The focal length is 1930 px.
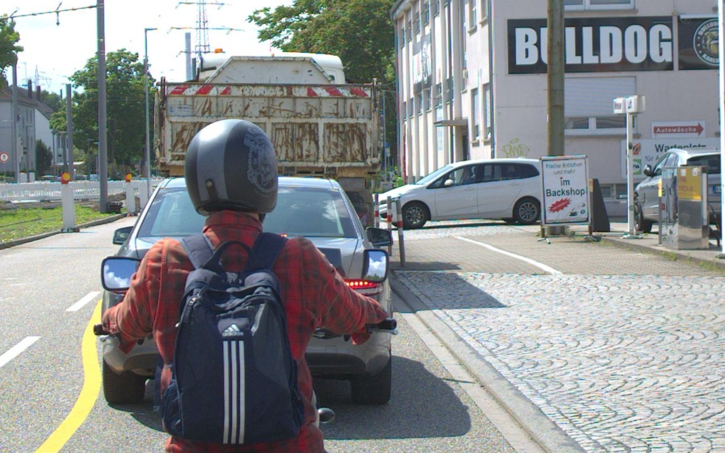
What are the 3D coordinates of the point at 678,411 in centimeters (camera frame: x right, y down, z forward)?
(192, 112, 1182)

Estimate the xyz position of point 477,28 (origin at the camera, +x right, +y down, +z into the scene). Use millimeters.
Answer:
(3533, -6070, 59372)

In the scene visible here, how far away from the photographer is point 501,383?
13.7m

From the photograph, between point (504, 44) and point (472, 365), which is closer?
point (472, 365)

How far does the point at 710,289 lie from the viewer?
71.4 ft

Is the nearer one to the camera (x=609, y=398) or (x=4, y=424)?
(x=4, y=424)

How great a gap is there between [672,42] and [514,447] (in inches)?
1575

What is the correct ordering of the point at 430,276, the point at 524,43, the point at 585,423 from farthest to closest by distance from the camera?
the point at 524,43 > the point at 430,276 > the point at 585,423

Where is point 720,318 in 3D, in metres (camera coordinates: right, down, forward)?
(3.28, 0.84, 17.77)

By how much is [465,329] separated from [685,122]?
108 ft

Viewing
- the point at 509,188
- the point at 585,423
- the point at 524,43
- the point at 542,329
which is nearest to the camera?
the point at 585,423

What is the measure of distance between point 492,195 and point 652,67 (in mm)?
6452

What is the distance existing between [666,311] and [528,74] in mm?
31292

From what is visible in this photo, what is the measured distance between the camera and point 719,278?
23434 mm

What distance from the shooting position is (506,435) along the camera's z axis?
11338mm

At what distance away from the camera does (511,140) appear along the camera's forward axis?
4986cm

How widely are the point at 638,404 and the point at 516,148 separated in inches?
1485

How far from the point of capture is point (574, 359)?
14.9 meters

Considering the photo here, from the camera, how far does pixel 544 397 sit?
12.8 meters

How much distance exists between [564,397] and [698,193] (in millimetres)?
19535

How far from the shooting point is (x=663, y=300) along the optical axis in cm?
2022

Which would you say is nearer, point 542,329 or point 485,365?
point 485,365

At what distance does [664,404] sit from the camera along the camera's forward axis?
12.1m
